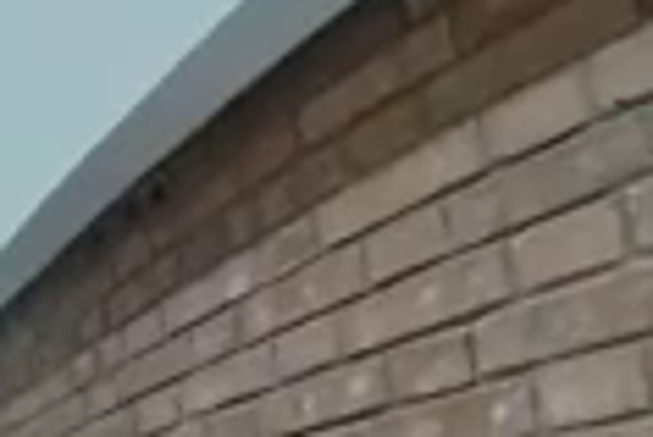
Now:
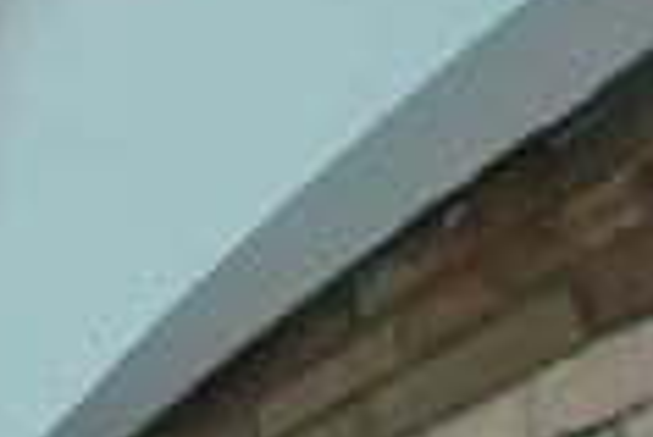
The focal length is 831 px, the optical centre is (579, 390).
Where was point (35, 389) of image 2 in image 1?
[67, 117]
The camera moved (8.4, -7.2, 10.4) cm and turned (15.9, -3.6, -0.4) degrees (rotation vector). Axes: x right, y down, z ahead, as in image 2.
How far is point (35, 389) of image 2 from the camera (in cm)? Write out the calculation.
Match in image 1: (67, 117)
Lens distortion: too large to triangulate
Depth: about 89.1 cm
